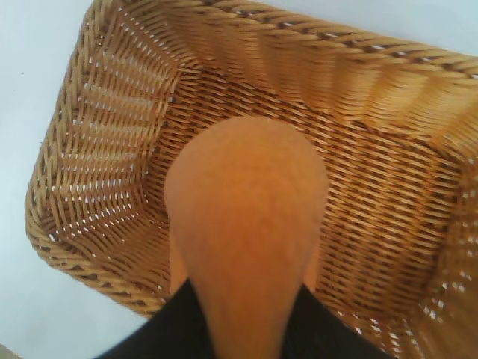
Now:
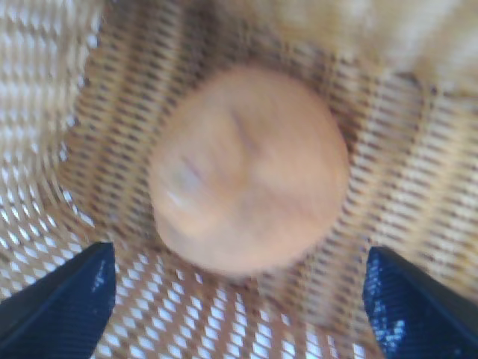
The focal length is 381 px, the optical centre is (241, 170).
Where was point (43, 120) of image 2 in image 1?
[139, 148]
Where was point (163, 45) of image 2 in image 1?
[214, 104]
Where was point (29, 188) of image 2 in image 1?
[126, 192]
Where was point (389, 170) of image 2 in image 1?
[353, 178]
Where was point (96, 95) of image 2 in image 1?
[171, 133]
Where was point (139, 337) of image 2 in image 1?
hidden
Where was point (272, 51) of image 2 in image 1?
[281, 107]
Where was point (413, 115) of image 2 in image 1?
[366, 144]
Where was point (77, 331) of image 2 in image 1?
on the gripper
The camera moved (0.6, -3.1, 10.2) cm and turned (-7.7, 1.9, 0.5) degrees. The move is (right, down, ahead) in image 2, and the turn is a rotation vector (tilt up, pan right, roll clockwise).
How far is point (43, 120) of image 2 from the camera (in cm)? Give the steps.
Match in image 1: (139, 148)
Lens distortion: small
Corrected for the turn = (139, 148) rotated by (7.7, -1.9, -0.5) degrees = (123, 96)
Parallax in x = 123 - 43 = 80 px
Pixels from centre = 123 - 241 = -118 px
Depth = (focal length · move right - pixels from centre · move ahead) / parallax = (381 · 0.6 - (-118) · 10.2) / 80 = (228.6 - (-1203.6)) / 80 = 1432.2 / 80 = 17.9 cm
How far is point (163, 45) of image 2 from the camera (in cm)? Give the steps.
Match in image 1: (214, 104)
Lens distortion: small
Corrected for the turn = (214, 104) rotated by (7.7, -1.9, -0.5) degrees = (199, 50)
Parallax in x = 199 - 163 = 36 px
Pixels from centre = 199 - 241 = -42 px
Depth = (focal length · move right - pixels from centre · move ahead) / parallax = (381 · 0.6 - (-42) · 10.2) / 36 = (228.6 - (-428.4)) / 36 = 657 / 36 = 18.2 cm
